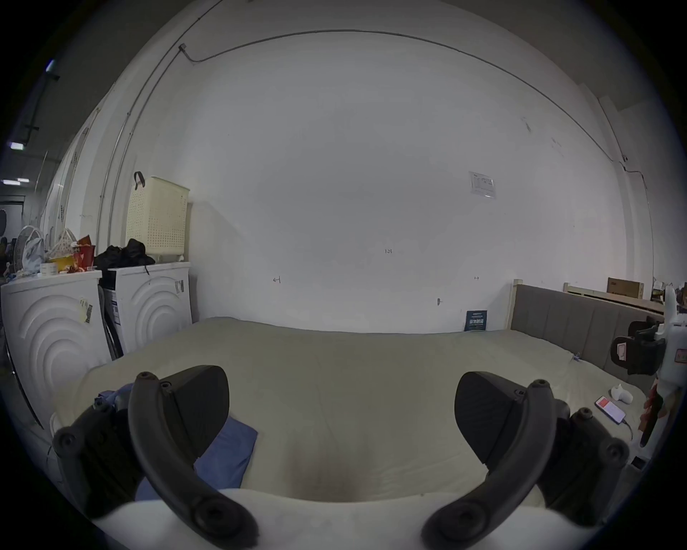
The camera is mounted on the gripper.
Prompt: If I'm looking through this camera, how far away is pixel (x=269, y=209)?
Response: Roughly 1103 mm.

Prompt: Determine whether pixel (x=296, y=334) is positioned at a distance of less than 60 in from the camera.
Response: yes

